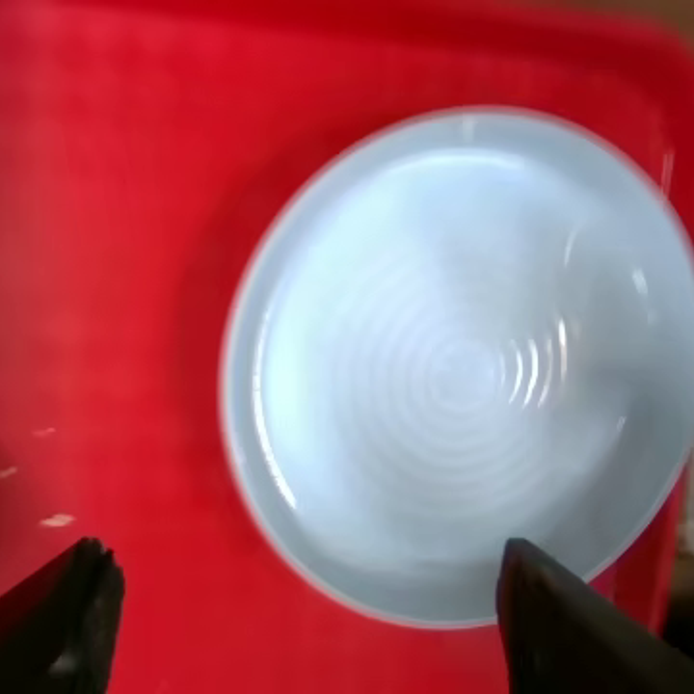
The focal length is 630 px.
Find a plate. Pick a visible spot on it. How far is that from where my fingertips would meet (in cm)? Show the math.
Where the fingertips would meet: pixel (303, 569), depth ≈ 9.5 cm
Plate: pixel (465, 367), depth ≈ 24.0 cm
Ahead = object depth - fingertip depth = 24.0 - 9.5 = 14.5 cm
Right of the fingertips ≈ 6.1 cm
Down from the fingertips ≈ -2.7 cm
Straight-line distance = sqrt(ahead^2 + right^2 + down^2) = sqrt(14.5^2 + 6.1^2 + (-2.7)^2) = 16.0 cm
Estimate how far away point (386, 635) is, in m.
0.25
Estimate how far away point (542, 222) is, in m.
0.24
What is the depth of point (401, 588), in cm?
23.7
